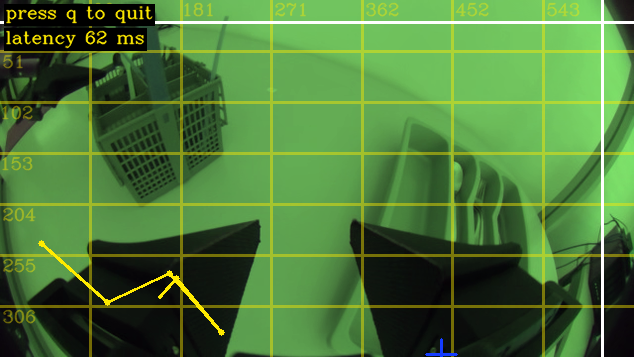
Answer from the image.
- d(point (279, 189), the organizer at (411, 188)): 7.8 inches
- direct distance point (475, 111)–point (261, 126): 23.1 inches
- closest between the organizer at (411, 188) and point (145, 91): point (145, 91)
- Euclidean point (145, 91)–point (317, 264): 11.1 inches
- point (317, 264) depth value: 8.8 inches
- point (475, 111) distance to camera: 19.9 inches
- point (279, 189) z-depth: 11.1 inches
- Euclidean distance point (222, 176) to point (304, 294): 7.0 inches
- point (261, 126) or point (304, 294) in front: point (304, 294)
